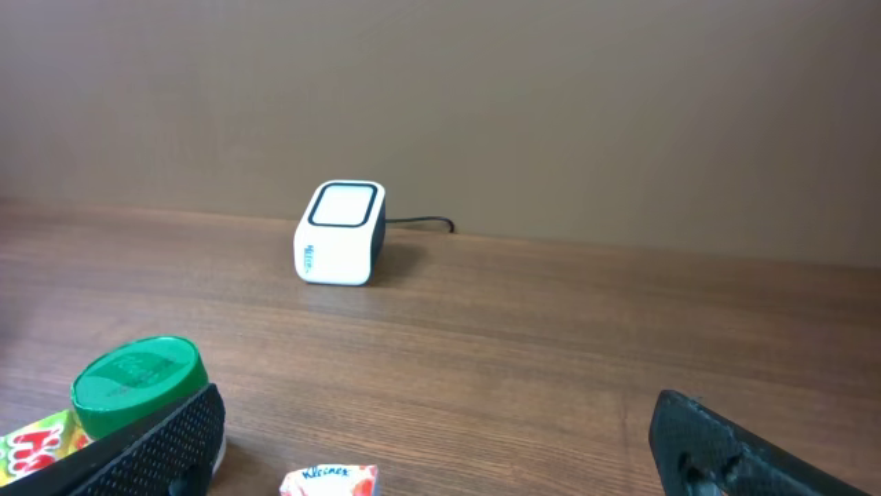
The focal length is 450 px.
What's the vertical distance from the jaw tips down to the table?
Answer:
The tips are 190 mm up.
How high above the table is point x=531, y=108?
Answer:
It's 178 mm up.
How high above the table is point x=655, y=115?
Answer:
It's 175 mm up.
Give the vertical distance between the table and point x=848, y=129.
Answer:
Its height is 166 mm.
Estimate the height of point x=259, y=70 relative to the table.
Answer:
It's 218 mm up.
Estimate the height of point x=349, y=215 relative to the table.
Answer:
It's 70 mm up.
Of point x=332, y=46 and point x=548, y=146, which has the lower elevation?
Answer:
Point x=548, y=146 is lower.
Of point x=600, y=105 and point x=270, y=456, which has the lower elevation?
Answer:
Point x=270, y=456 is lower.
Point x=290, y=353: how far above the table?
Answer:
It's 0 mm up.
